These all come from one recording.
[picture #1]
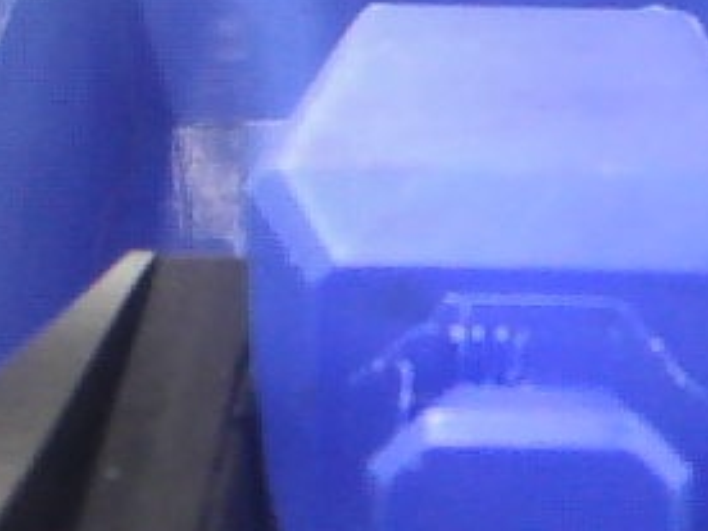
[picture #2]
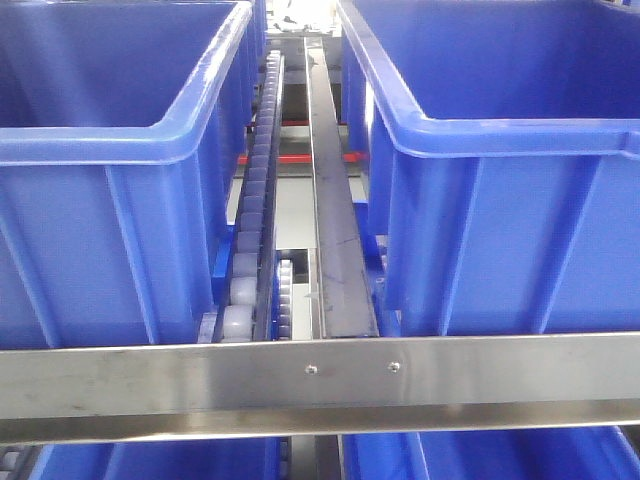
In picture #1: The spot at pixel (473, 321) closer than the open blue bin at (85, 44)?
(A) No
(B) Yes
(B)
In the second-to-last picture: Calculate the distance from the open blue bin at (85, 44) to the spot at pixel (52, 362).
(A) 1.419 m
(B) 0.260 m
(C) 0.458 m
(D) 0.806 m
(C)
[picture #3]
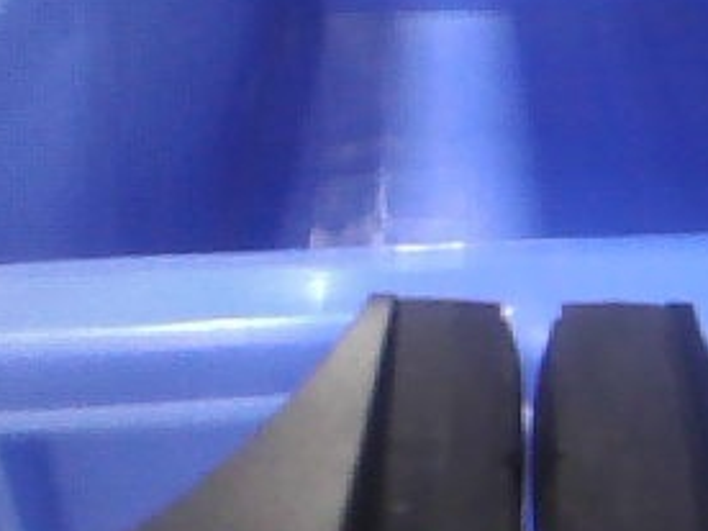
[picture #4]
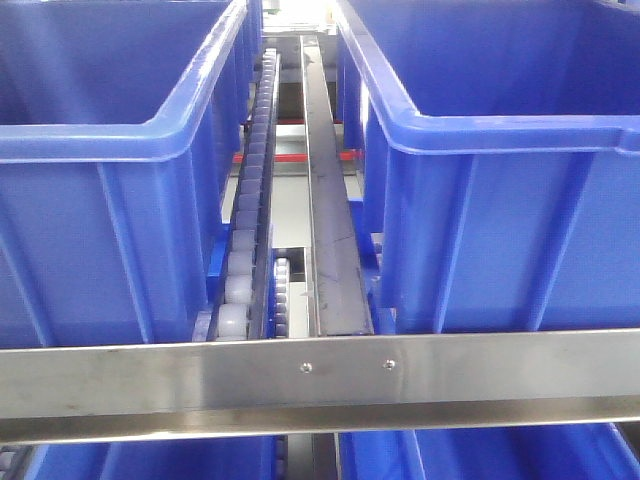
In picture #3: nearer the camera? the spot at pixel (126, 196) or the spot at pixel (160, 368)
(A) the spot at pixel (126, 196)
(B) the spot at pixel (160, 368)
(B)
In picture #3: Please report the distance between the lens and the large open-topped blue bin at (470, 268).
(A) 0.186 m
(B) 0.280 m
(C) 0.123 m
(A)
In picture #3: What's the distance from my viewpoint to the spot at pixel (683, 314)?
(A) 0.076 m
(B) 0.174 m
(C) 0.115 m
(C)
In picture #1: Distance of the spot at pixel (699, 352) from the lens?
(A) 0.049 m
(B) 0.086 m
(B)
